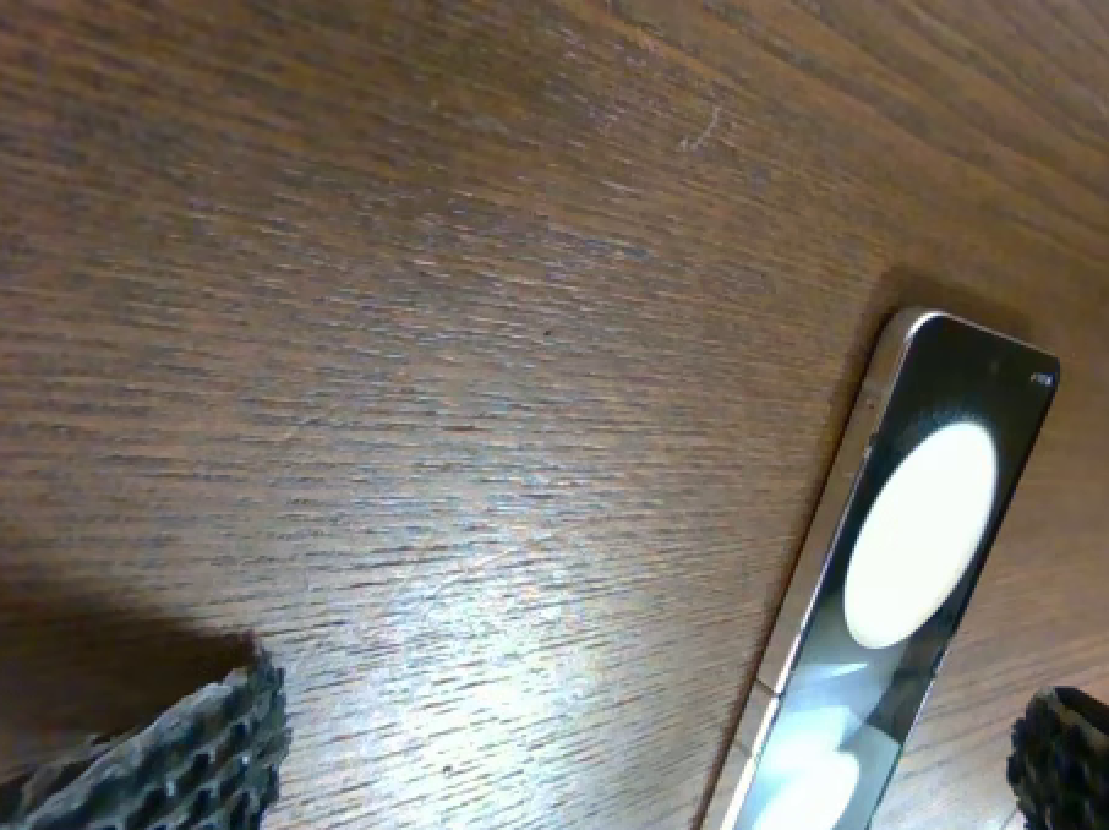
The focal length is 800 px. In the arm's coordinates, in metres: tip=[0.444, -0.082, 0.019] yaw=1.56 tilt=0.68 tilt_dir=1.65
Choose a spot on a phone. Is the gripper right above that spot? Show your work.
Phone: at (909, 610)
Where the gripper would land: (520, 600)
Gap right in the picture ~ 0.098 m
Gap up in the picture ~ -0.040 m
Picture right, in the arm's axes = (cos(yaw), sin(yaw)) = (cos(1.56), sin(1.56)) = (0.011, 1.000)
Picture up, in the arm's axes = (-sin(yaw), cos(yaw)) = (-1.000, 0.011)
Move = gap right * picture right + gap up * picture up = 0.098 * (0.011, 1.000) + (-0.040) * (-1.000, 0.011) = (0.041, 0.098) m
New position = tip + move = (0.444, -0.082) + (0.041, 0.098) = (0.485, 0.016) m
Length of the move = sqrt(0.041**2 + 0.098**2) = 0.106 m
Lined up (within 0.02 m)? 0.106 >= 0.02, so no
